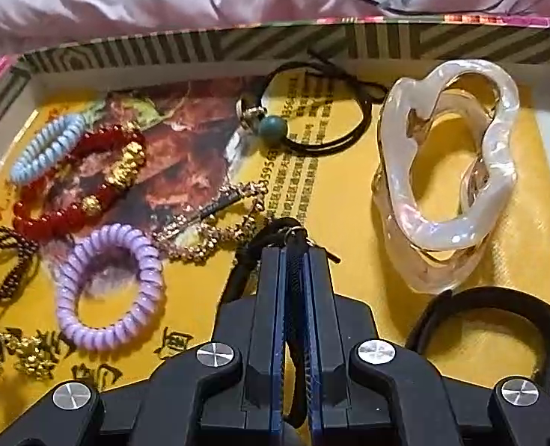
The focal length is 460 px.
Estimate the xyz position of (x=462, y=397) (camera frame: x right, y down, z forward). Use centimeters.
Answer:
(3.3, 3.2, 7.4)

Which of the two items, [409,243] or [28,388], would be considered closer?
[409,243]

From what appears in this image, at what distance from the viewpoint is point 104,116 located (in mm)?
249

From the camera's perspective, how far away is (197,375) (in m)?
0.077

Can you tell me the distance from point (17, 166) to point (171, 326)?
137 millimetres

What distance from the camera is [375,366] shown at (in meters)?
0.078

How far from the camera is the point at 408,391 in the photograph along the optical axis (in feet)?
0.235

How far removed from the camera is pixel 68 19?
1.589 feet

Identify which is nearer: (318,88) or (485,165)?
(485,165)

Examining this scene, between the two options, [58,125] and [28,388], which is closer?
[28,388]

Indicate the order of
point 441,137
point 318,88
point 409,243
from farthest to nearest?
point 318,88, point 441,137, point 409,243

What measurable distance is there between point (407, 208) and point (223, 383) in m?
0.078

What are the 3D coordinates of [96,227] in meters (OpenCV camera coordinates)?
(-0.083, 0.004, 0.203)

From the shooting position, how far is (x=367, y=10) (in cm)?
38.1

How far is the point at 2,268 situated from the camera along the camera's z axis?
0.205m

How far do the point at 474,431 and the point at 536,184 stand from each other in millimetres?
129

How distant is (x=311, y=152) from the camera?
0.197 m

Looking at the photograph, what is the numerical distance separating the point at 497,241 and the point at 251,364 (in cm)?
11.4

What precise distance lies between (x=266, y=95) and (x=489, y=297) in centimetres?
14.5

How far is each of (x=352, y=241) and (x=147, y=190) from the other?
0.098 m

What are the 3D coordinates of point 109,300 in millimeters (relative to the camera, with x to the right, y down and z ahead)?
(-68, 34, 180)

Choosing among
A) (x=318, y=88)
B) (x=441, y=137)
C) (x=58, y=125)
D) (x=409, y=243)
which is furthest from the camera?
(x=58, y=125)

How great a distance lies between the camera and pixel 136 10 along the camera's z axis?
0.460 meters
